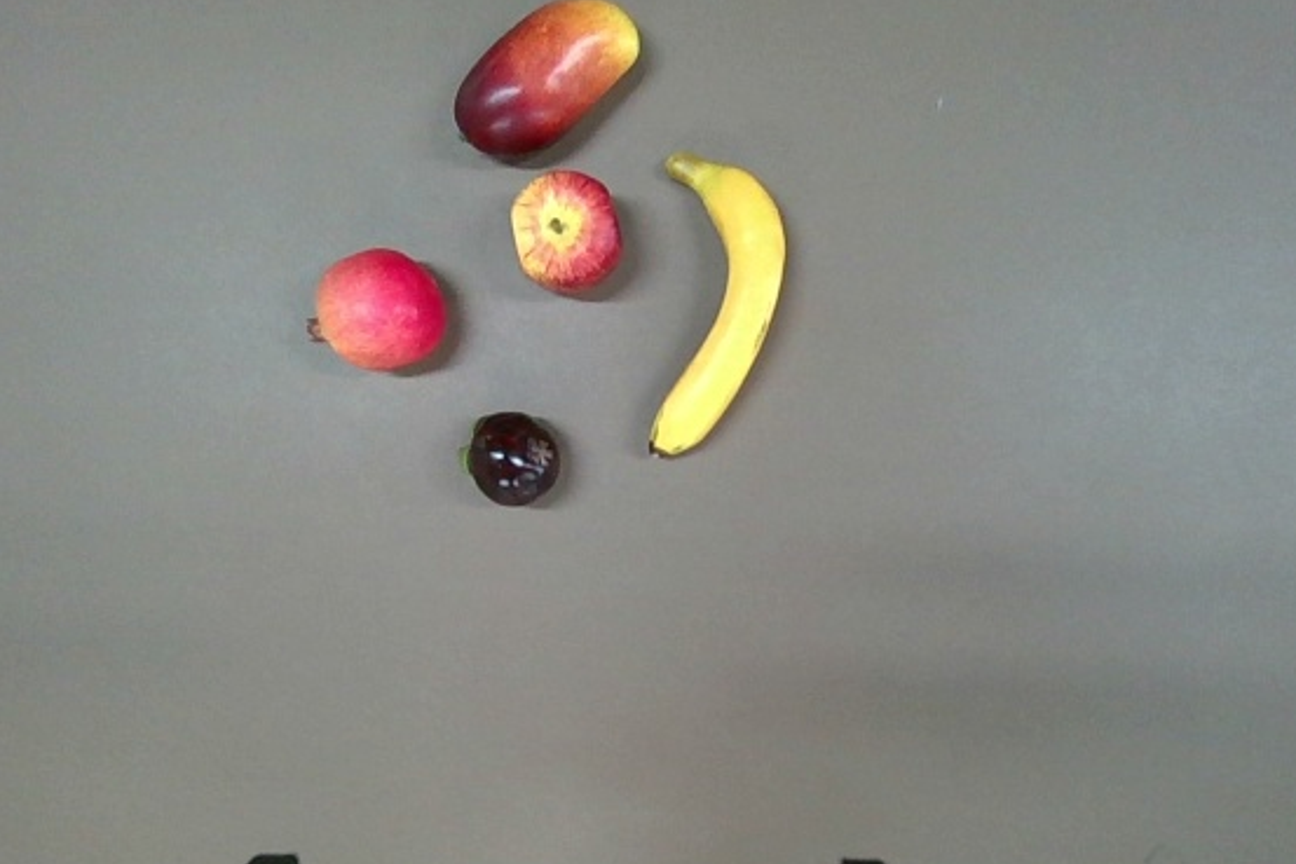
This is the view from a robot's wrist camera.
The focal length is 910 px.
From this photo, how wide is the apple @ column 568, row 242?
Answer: approx. 6.3 centimeters
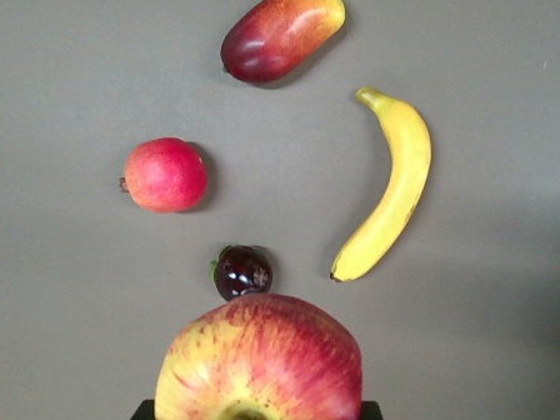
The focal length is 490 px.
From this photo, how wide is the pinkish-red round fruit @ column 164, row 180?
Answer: approx. 7.9 centimeters
